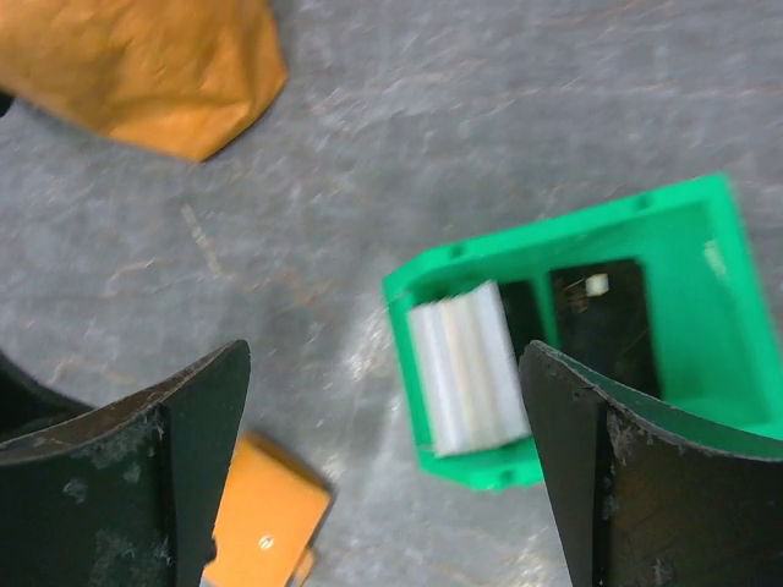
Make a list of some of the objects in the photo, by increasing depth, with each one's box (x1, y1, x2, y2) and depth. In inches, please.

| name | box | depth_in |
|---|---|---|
| green plastic bin | [383, 176, 783, 490] | 10.4 |
| brown cloth | [0, 0, 286, 160] | 12.7 |
| orange notebook | [204, 435, 332, 587] | 13.0 |

